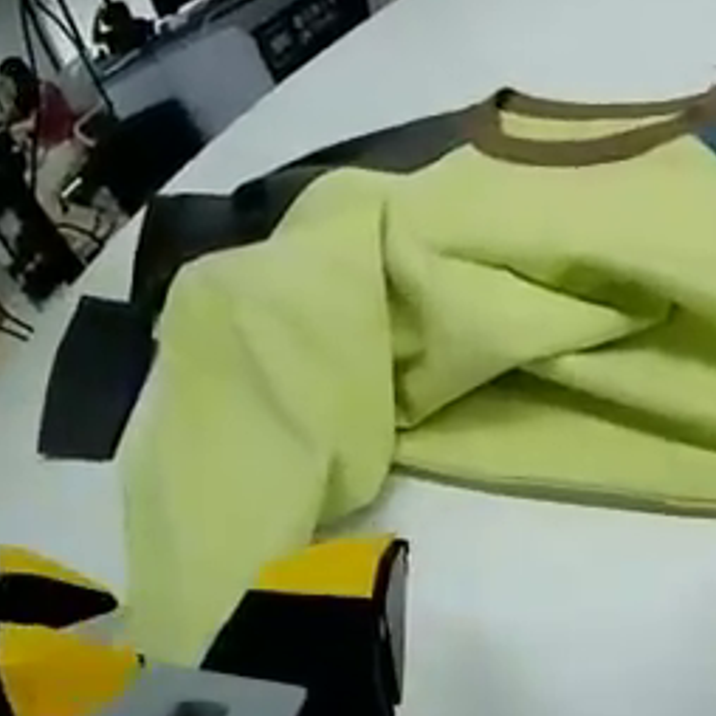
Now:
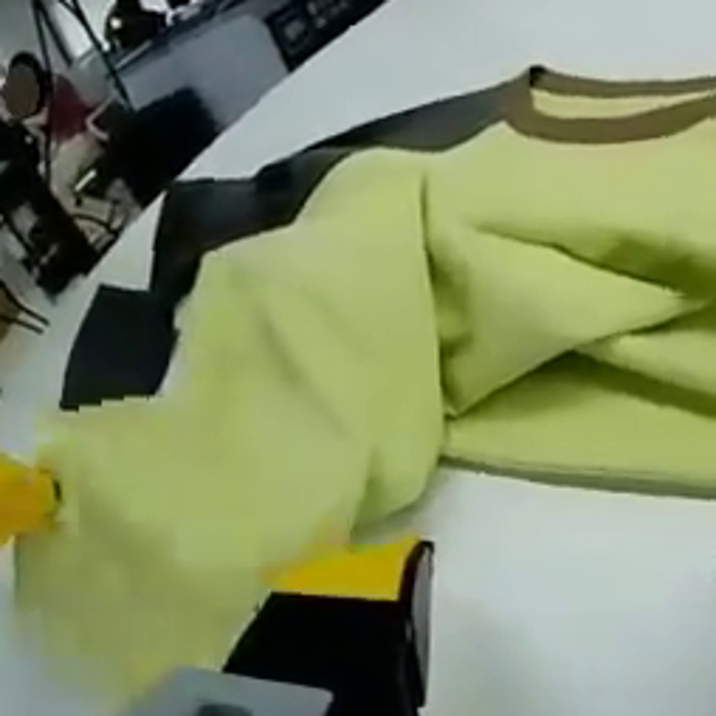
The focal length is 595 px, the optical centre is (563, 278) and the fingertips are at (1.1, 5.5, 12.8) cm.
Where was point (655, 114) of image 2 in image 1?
[617, 137]
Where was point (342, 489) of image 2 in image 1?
[304, 495]
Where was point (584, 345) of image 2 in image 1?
[528, 363]
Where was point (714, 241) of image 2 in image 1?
[663, 264]
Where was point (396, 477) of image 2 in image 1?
[353, 483]
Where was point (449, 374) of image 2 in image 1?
[403, 389]
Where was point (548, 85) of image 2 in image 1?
[516, 107]
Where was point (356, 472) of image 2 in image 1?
[317, 479]
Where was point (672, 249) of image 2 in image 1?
[620, 272]
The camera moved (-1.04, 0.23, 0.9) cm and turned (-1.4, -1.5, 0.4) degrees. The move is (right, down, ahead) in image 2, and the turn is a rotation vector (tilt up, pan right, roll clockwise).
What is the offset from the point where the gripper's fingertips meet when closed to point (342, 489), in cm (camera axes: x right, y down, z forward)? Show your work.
Match in image 1: (304, 495)
Lens distortion: too large to triangulate
Depth ≈ 13.3 cm
Right of the camera ≈ -5.4 cm
Down from the camera ≈ 5.2 cm
Offset = (right, down, depth) - fingertips = (-5.4, 5.2, 13.3) - (1.1, 5.5, 12.8) = (-6.5, -0.3, 0.5) cm
Between the fingers? no
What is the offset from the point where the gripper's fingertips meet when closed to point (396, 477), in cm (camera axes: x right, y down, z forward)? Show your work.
Match in image 1: (353, 483)
Lens distortion: too large to triangulate
Depth ≈ 14.6 cm
Right of the camera ≈ -4.4 cm
Down from the camera ≈ 5.2 cm
Offset = (right, down, depth) - fingertips = (-4.4, 5.2, 14.6) - (1.1, 5.5, 12.8) = (-5.5, -0.3, 1.8) cm
Between the fingers? no
